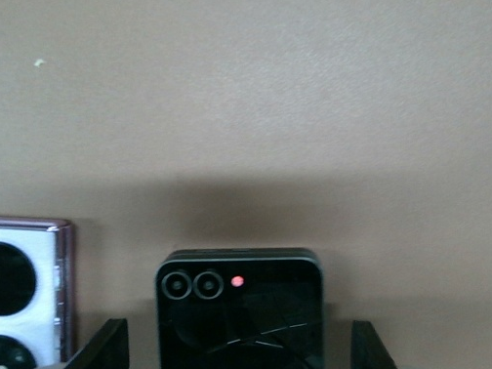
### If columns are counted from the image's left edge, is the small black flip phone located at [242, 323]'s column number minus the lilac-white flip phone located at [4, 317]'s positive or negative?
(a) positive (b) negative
a

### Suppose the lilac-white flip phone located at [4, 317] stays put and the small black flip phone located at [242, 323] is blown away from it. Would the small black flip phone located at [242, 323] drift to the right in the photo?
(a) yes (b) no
a

